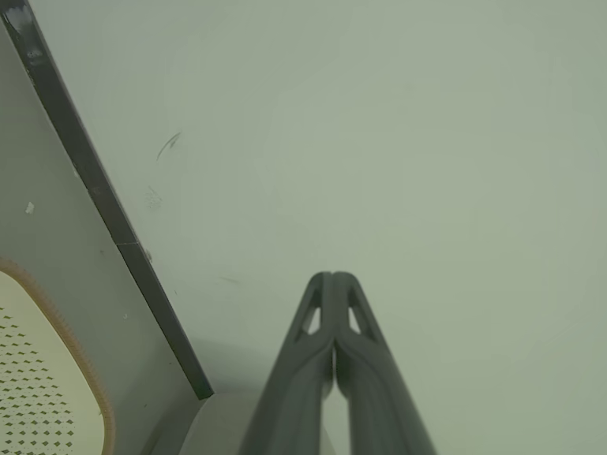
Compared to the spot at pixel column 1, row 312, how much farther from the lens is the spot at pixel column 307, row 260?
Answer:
by 9 in
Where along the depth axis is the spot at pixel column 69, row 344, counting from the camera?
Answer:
16 in, roughly.
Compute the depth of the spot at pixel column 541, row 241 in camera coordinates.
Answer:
The spot at pixel column 541, row 241 sits about 21 in away.
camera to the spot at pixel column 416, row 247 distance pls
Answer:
Roughly 23 in from the viewpoint.
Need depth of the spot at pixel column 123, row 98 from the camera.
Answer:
21 in, roughly.
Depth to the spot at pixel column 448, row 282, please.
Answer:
About 23 in.
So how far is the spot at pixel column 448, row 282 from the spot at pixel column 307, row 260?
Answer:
It comes to 9 in.
